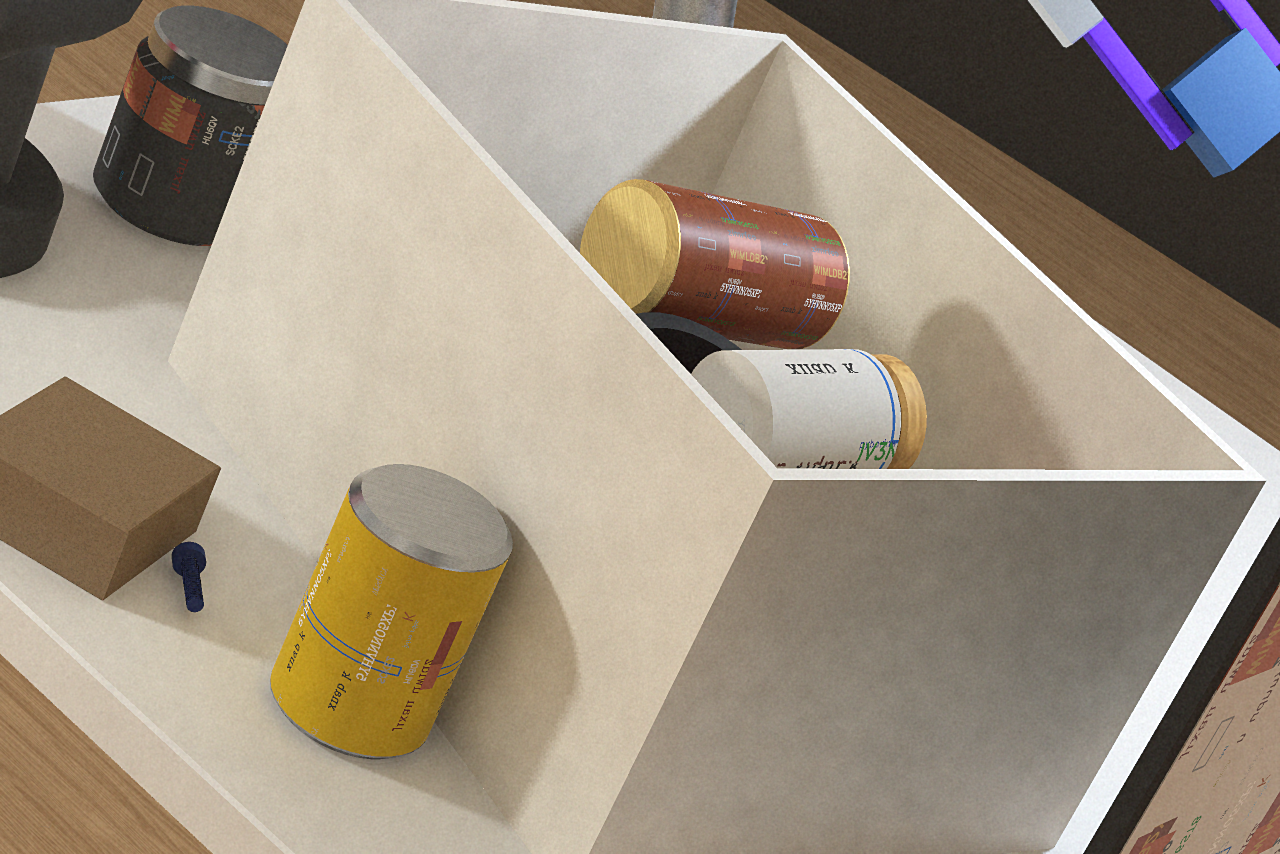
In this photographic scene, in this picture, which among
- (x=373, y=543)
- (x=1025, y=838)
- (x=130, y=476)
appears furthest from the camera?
(x=1025, y=838)

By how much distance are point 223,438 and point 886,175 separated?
1.184 feet

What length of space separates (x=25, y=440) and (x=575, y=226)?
0.380 metres

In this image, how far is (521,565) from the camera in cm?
136.3

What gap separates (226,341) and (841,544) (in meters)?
0.394

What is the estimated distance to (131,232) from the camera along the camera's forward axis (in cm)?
168.9

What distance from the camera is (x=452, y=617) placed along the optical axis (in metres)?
1.332

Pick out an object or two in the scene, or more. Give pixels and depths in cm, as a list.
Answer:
- box (95, 487): 139.1 cm
- bolt (190, 572): 141.4 cm

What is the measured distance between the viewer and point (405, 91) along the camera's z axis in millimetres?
1433

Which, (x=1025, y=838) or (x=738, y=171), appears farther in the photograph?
(x=738, y=171)

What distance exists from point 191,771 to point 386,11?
15.84 inches

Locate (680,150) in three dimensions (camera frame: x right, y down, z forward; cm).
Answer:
(2.2, -14.7, 168.2)

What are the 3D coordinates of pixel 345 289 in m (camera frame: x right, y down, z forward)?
(-0.136, -0.064, 1.468)

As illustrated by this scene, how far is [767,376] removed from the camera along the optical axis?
1.334 metres

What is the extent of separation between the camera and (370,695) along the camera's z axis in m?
1.343

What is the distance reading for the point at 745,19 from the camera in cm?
470.3

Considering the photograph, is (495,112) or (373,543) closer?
(373,543)

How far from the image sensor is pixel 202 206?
168.5 centimetres
